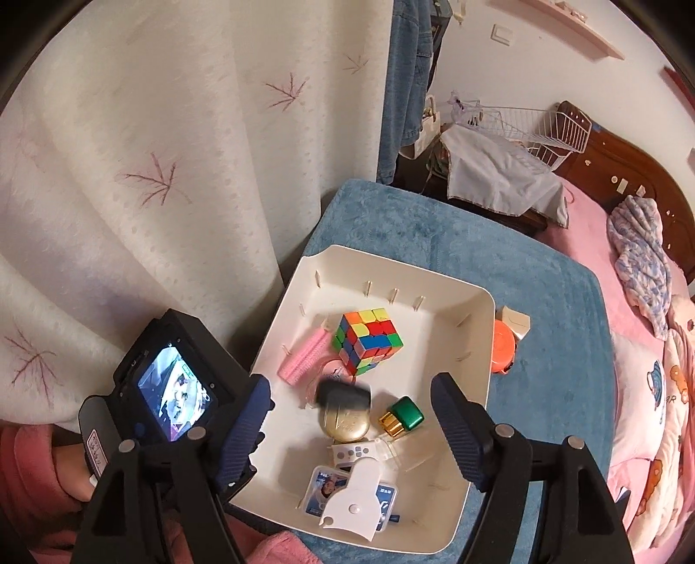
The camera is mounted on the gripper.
- the spot at pixel x=392, y=477 depth estimate: 27.7 cm
- the spot at pixel x=192, y=254 z-depth: 22.4 cm
- the spot at pixel x=341, y=442-the spot at pixel x=440, y=97 closer to camera: The spot at pixel x=341, y=442
- closest to lens, the spot at pixel x=418, y=260 or the spot at pixel x=176, y=186: The spot at pixel x=176, y=186
- the spot at pixel x=341, y=442–the spot at pixel x=418, y=260 distance: 30.0 cm
- the spot at pixel x=159, y=187 depth from viewpoint: 15.1 cm
